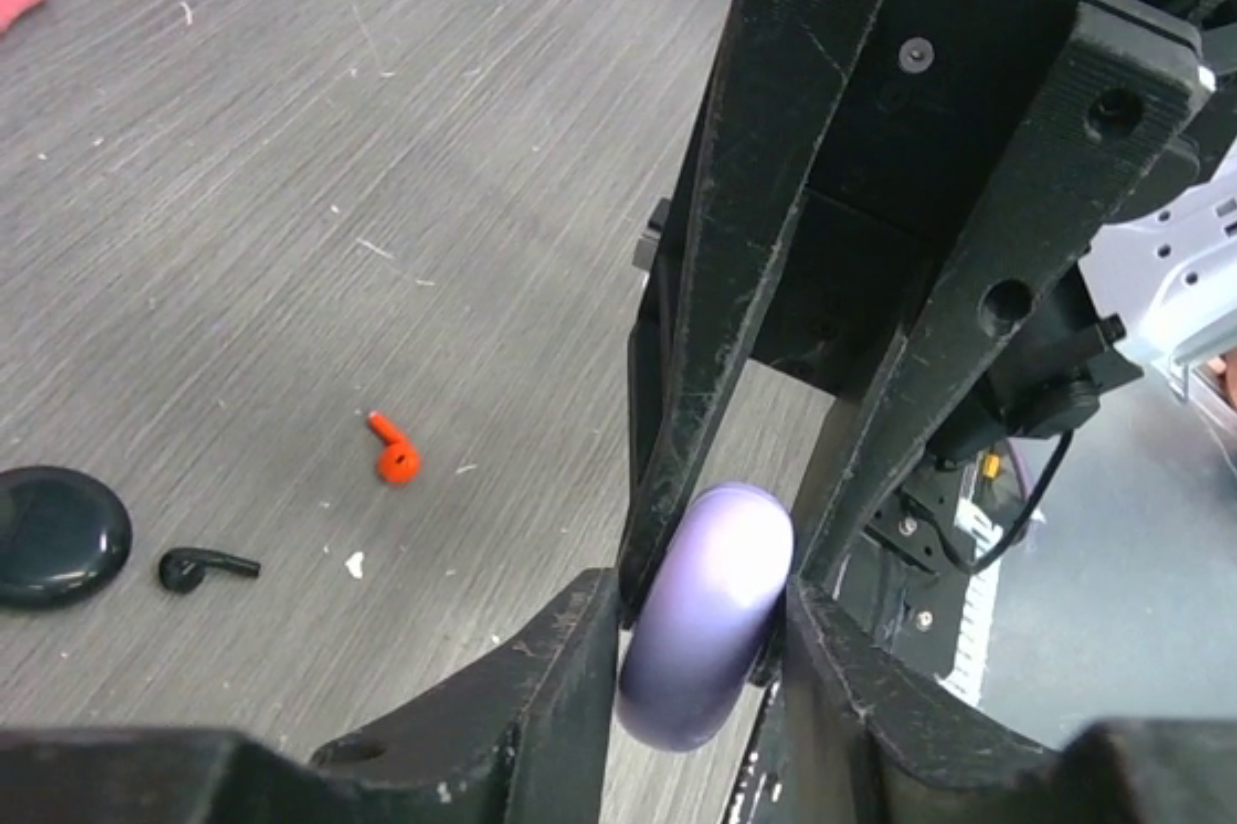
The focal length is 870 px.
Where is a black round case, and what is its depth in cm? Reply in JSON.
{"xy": [56, 535], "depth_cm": 27.5}
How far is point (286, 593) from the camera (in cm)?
32.3
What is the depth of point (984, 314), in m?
0.146
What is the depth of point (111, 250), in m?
0.336
